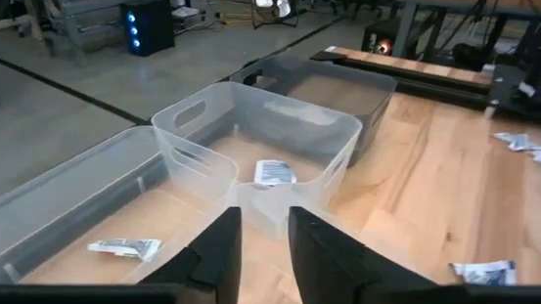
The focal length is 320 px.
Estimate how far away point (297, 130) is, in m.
0.403
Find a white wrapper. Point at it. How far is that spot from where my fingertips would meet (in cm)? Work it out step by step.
Where the fingertips would meet: at (267, 223), depth ≈ 11.0 cm
White wrapper: at (495, 273), depth ≈ 27.1 cm
Forward = object depth - fingertip depth = 27.1 - 11.0 = 16.1 cm
Right of the fingertips ≈ 21.2 cm
Down from the fingertips ≈ 7.2 cm
Total distance = √(forward² + right² + down²) = √(16.1² + 21.2² + 7.2²) = 27.6 cm
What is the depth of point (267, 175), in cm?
37.8
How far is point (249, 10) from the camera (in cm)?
466.2
